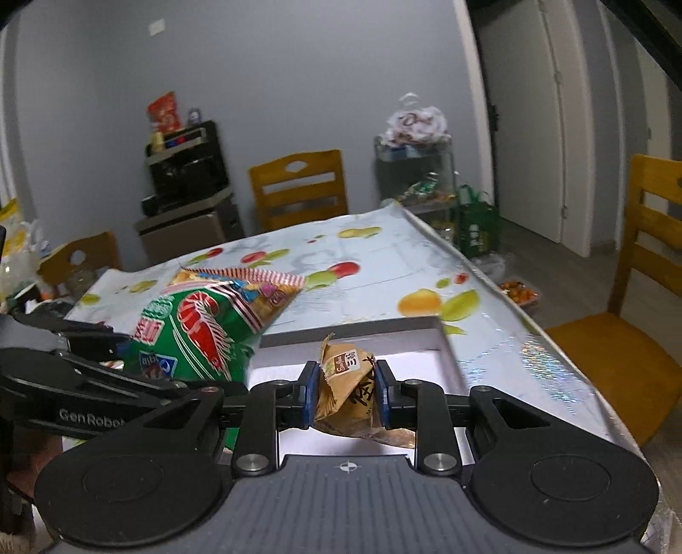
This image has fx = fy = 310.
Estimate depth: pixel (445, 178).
141.0 centimeters
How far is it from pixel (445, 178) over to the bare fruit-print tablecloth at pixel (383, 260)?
112.1 centimeters
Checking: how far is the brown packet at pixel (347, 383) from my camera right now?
12.7 centimeters
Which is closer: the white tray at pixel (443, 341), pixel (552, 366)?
Pixel (552, 366)
